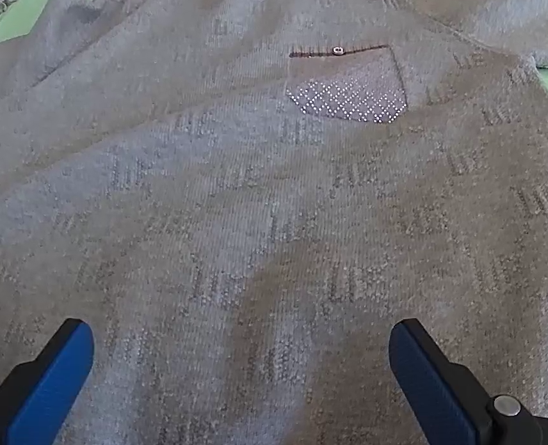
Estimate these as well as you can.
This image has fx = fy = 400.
viewer distance to the spot at pixel (390, 100) (centimeters): 22
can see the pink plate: No.
depth at the spot at pixel (175, 289) (centimeters): 17
pixel of the grey-brown sweater: (258, 202)
